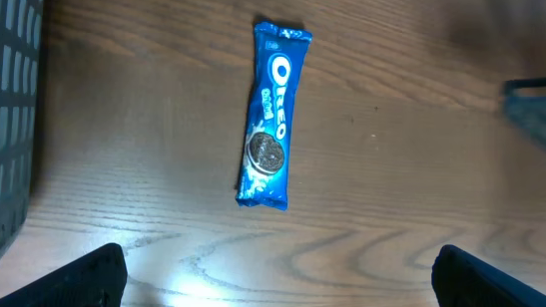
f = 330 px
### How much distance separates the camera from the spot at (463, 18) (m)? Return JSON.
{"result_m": 0.444}

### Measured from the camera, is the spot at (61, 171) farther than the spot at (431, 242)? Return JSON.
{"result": false}

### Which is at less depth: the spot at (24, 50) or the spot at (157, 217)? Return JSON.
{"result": "spot at (24, 50)"}

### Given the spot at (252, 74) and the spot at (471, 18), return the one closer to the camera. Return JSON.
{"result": "spot at (252, 74)"}

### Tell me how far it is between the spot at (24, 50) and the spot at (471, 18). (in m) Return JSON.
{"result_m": 0.523}

